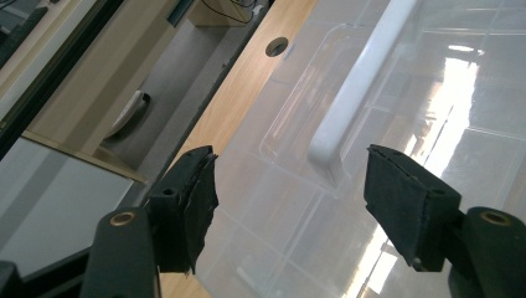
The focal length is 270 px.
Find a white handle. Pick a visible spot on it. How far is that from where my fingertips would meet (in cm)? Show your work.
Where the fingertips would meet: pixel (286, 166), depth ~ 11.4 cm
White handle: pixel (328, 139), depth ~ 12.3 cm
Ahead = object depth - fingertip depth = 12.3 - 11.4 = 0.9 cm
Right of the fingertips ~ 2.0 cm
Down from the fingertips ~ -1.2 cm
Straight-line distance = sqrt(ahead**2 + right**2 + down**2) = sqrt(0.9**2 + 2.0**2 + (-1.2)**2) = 2.5 cm
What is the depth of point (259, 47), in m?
0.549
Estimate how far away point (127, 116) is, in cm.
179.1
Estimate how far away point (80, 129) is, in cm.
122.9
